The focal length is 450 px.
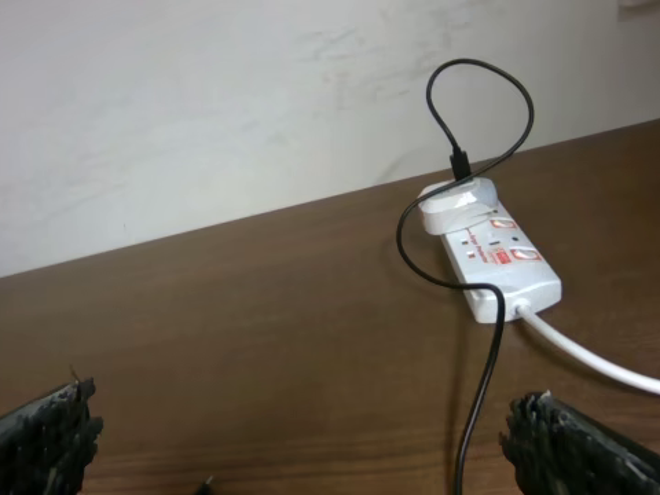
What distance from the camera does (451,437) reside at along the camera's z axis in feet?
0.891

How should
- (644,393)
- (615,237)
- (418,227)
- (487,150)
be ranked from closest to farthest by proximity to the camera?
(644,393), (615,237), (418,227), (487,150)

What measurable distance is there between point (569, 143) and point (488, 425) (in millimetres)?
440

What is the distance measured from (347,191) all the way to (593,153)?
30.2 centimetres

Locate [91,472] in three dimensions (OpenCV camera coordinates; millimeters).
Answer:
(-174, 164, 314)

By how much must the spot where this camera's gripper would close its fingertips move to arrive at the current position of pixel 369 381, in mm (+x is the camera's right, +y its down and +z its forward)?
(33, 62, 231)

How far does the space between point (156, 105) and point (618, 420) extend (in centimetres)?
56.8

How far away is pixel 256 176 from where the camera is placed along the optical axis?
0.615 metres

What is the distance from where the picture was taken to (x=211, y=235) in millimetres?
621

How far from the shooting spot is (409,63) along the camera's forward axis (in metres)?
0.543

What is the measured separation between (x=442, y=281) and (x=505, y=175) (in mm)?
218

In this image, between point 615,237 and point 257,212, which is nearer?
point 615,237

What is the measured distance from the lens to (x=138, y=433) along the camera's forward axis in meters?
0.336

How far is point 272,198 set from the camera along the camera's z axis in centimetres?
63.2

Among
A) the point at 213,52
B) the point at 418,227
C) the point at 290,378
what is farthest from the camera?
the point at 213,52

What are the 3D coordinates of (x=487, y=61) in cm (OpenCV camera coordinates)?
(18.8, -22.3, 54.1)

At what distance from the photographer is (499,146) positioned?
0.595 m

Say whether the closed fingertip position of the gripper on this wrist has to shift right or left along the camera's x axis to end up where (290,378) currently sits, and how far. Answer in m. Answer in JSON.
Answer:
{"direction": "left", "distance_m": 0.026}

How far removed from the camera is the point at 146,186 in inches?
24.42

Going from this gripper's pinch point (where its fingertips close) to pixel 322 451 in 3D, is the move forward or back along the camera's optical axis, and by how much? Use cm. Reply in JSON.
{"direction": "forward", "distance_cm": 19.0}

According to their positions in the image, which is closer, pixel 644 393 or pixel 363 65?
pixel 644 393

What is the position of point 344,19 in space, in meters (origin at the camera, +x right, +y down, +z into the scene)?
(0.016, -0.265, 0.518)

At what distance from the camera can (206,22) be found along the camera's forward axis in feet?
1.696

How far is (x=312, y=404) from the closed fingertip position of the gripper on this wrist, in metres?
0.238

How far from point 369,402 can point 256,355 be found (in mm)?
115

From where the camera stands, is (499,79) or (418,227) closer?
(418,227)

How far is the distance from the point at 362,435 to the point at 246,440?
0.082m
